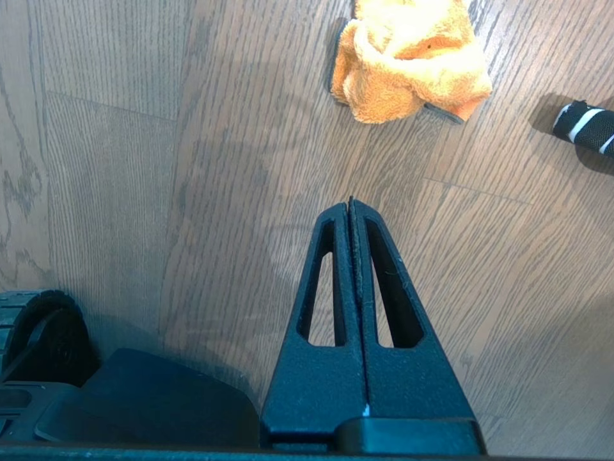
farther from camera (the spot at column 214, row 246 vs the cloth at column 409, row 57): spot at column 214, row 246
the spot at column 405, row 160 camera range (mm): 416
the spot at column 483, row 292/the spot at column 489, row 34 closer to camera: spot at column 489, row 34
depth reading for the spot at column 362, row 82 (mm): 313
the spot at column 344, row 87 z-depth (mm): 345
